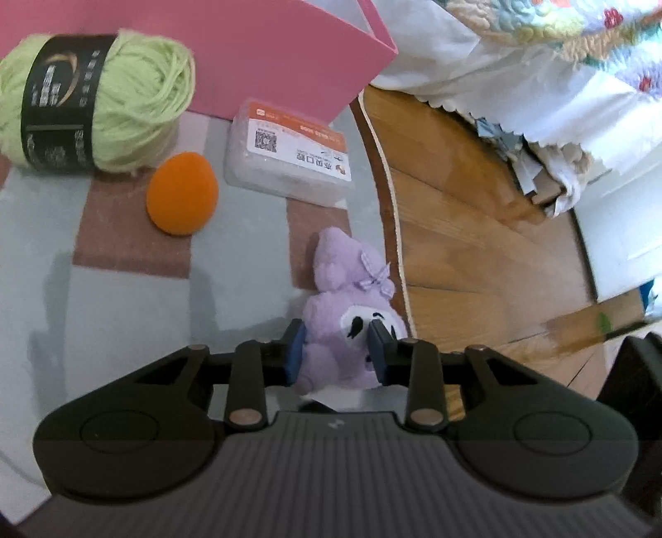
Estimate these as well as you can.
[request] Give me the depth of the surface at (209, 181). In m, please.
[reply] Looks like 0.14 meters.
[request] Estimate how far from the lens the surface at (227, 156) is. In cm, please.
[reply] Close to 19 centimeters.
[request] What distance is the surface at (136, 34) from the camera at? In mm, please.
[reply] Estimated at 99 millimeters.
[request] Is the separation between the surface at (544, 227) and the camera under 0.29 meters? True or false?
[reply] false
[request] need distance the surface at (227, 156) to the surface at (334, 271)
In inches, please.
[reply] ~4 inches
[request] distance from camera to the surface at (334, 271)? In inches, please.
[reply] Maybe 6 inches.
